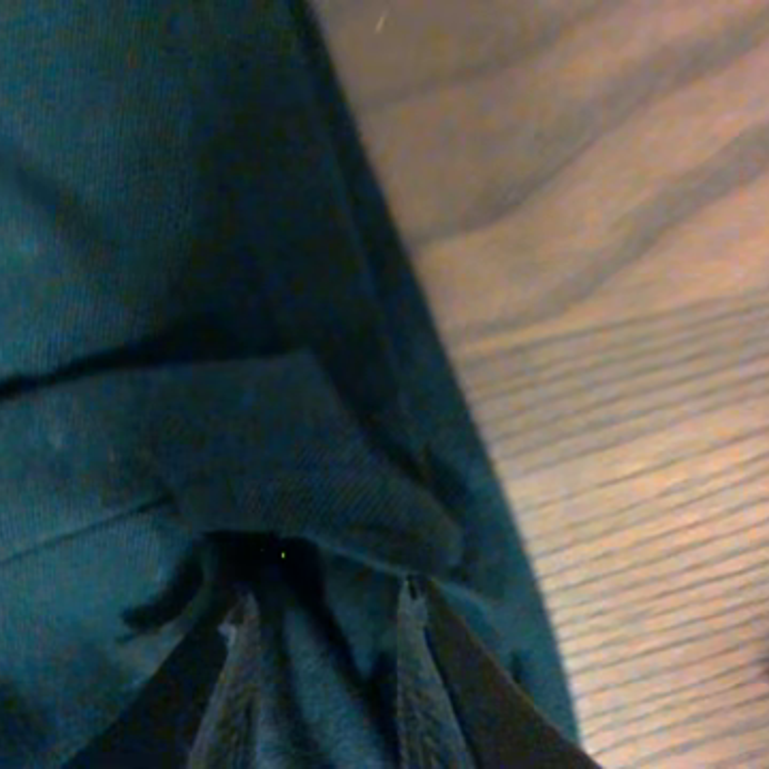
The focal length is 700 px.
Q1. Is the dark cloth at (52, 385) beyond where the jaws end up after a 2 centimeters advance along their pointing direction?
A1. Yes.

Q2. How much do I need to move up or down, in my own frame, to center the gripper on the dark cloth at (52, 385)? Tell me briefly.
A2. It's 1.8 centimeters up.

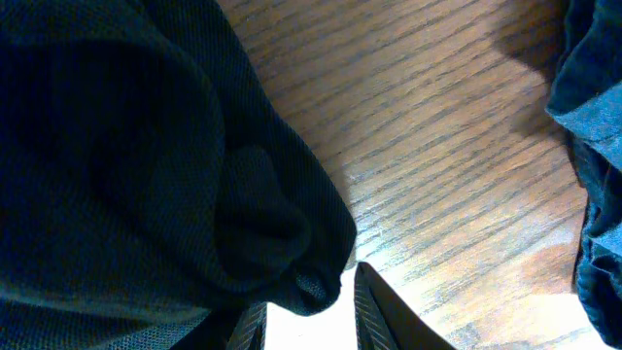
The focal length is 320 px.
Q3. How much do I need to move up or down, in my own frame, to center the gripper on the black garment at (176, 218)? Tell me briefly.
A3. It's 3.4 centimeters up.

